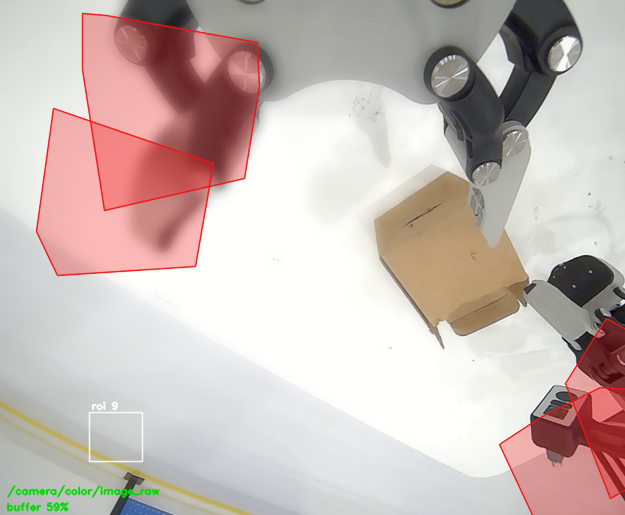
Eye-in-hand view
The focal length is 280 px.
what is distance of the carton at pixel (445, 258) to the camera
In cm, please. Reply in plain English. Maybe 20.0 centimetres.
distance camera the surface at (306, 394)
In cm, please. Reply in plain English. The surface at (306, 394) sits about 142.8 centimetres away.
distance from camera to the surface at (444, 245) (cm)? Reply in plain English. Depth: 19.6 centimetres.
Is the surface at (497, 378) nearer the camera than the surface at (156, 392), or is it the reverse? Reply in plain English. The surface at (497, 378) is closer.
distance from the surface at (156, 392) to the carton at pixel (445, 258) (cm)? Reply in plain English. About 183.6 centimetres, straight-line.
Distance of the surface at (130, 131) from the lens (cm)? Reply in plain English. 25.5 centimetres or so.
